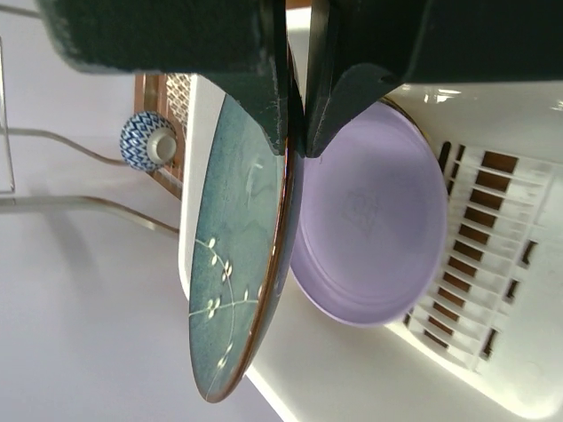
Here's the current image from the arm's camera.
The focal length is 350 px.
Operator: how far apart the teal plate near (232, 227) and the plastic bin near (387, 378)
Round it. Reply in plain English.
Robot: It's about 19 cm.
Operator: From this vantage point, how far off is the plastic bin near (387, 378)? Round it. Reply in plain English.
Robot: Its depth is about 29 cm.
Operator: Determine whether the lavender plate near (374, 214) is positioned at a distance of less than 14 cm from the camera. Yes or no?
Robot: no
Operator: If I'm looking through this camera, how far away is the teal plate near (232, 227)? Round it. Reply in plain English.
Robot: 21 cm or so.
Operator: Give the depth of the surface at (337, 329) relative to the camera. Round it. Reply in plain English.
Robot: Maybe 34 cm.
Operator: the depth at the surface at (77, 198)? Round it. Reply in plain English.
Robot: Roughly 35 cm from the viewpoint.
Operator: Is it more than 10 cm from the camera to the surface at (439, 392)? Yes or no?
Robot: yes
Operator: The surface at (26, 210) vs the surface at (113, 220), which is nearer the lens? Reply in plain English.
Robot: the surface at (26, 210)
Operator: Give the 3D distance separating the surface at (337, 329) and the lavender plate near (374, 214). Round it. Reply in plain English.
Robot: Just about 12 cm.
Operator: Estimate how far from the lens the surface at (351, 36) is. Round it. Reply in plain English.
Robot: 5 cm or so.
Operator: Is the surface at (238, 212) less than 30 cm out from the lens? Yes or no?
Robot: yes
